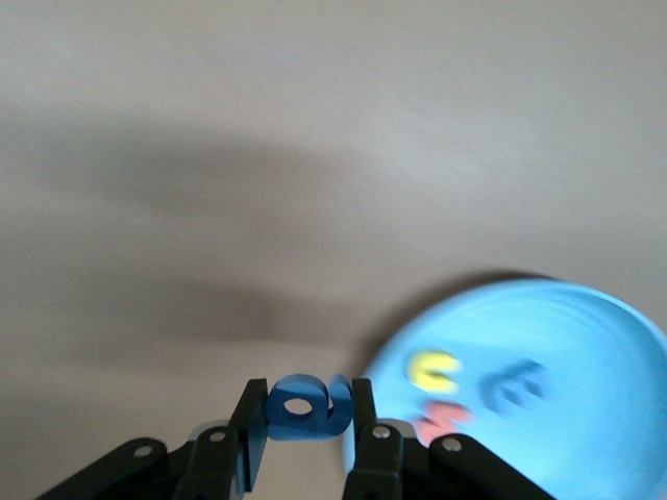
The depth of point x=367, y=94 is 0.21 meters.
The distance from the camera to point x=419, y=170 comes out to 0.22 meters.
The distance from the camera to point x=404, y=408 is 0.24 meters.
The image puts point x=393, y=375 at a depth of 0.23 meters.
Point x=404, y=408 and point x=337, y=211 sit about 0.13 meters from each other.
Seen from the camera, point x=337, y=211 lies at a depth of 0.22 meters.
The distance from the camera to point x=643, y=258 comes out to 0.23 meters.
